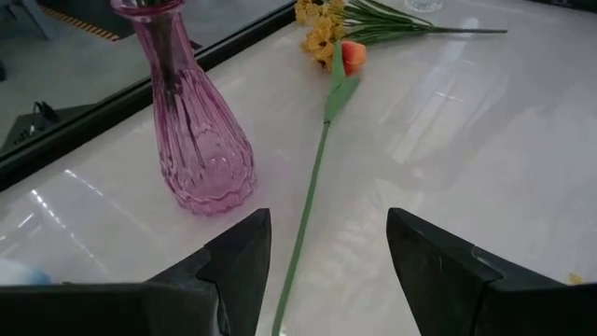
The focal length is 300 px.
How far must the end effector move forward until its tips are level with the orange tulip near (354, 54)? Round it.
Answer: It's 27 cm.
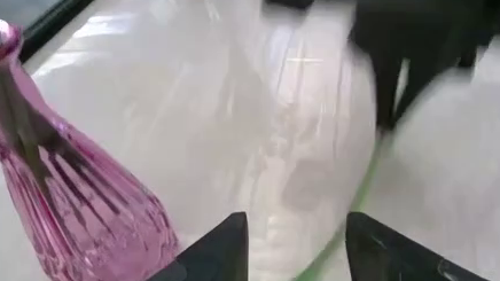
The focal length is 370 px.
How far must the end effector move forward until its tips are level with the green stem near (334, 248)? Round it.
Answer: It's 9 cm.
